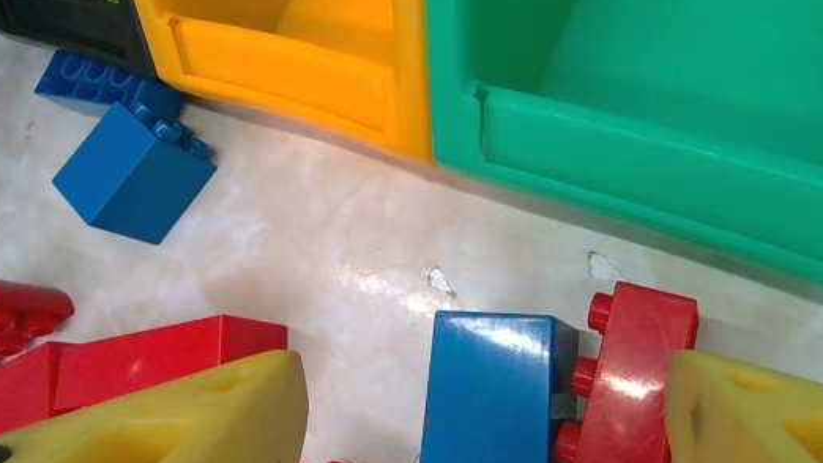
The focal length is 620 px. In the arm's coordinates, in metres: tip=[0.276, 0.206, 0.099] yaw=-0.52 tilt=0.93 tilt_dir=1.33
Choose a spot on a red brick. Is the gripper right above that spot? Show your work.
Red brick: pixel (621, 392)
Going straight down, the gripper lands at: (575, 399)
Offset right in the image ~ 0.011 m
Offset up in the image ~ 0.001 m
Image right, in the arm's axes = (cos(yaw), sin(yaw)) = (cos(-0.52), sin(-0.52)) = (0.868, -0.497)
Image up, in the arm's axes = (-sin(yaw), cos(yaw)) = (0.497, 0.868)
Move = offset right * image right + offset up * image up = 0.011 * (0.868, -0.497) + 0.001 * (0.497, 0.868) = (0.010, -0.005) m
Target = tip + move = (0.276, 0.206) + (0.010, -0.005) = (0.286, 0.201) m
Length of the move = sqrt(0.010**2 + (-0.005)**2) = 0.011 m
Lined up (within 0.02 m)? 0.011 < 0.02, so yes
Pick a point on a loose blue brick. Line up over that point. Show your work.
Loose blue brick: pixel (486, 402)
Going straight down, the gripper lands at: (575, 399)
Offset right in the image ~ -0.021 m
Offset up in the image ~ 0.000 m
Image right, in the arm's axes = (cos(yaw), sin(yaw)) = (cos(-0.52), sin(-0.52)) = (0.868, -0.497)
Image up, in the arm's axes = (-sin(yaw), cos(yaw)) = (0.497, 0.868)
Move = offset right * image right + offset up * image up = -0.021 * (0.868, -0.497) + 0.000 * (0.497, 0.868) = (-0.018, 0.010) m
Target = tip + move = (0.276, 0.206) + (-0.018, 0.010) = (0.258, 0.216) m
Length of the move = sqrt((-0.018)**2 + 0.010**2) = 0.021 m
Lined up to begin with (within 0.02 m)? 0.021 >= 0.02, so no
